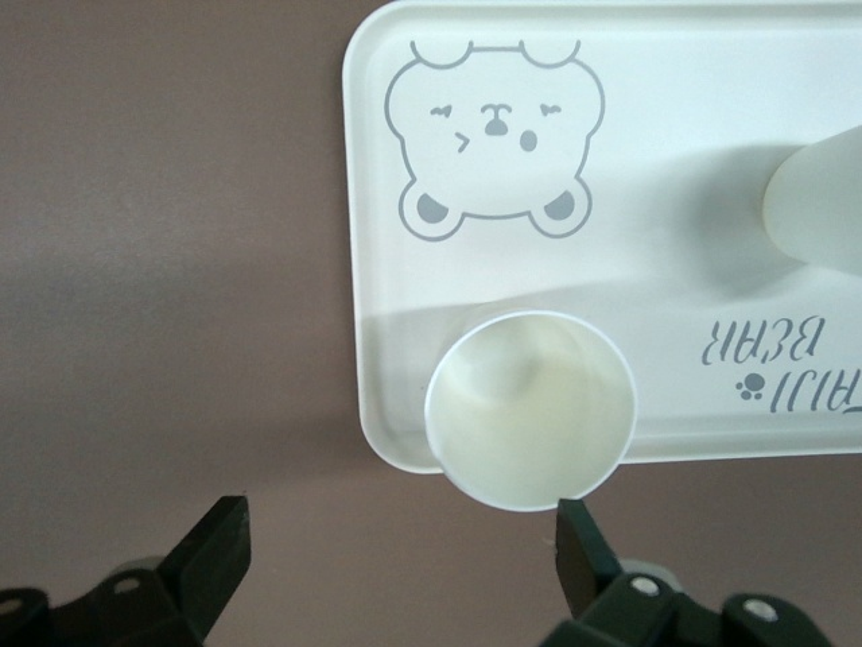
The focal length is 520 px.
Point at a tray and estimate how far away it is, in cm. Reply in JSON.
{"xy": [674, 162], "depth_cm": 25.3}
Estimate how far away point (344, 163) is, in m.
0.25
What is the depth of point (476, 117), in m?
0.24
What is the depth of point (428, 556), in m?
0.29
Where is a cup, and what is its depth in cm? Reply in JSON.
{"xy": [531, 410], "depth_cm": 26.2}
